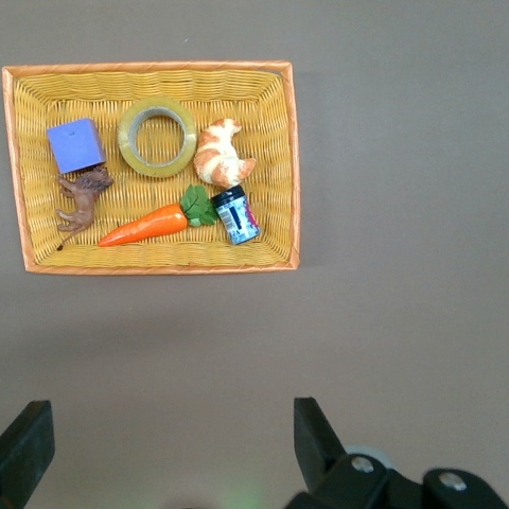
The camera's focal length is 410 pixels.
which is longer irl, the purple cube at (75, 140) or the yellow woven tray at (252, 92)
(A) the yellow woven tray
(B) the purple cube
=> A
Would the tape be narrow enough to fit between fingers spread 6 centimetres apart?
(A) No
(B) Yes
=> A
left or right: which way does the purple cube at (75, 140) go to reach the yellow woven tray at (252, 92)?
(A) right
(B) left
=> A
